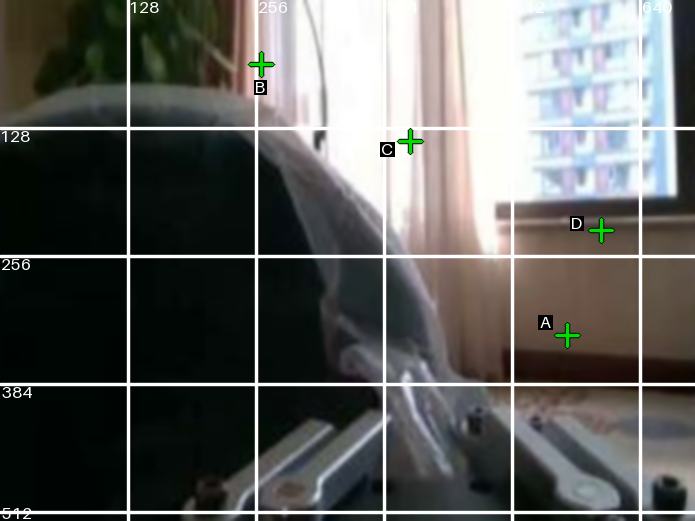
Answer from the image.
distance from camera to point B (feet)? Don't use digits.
Eleven feet
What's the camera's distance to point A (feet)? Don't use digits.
Eight feet
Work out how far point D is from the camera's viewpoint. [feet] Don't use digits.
Eight feet
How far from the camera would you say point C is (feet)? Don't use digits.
Nine feet
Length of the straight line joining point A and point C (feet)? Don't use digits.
Three feet
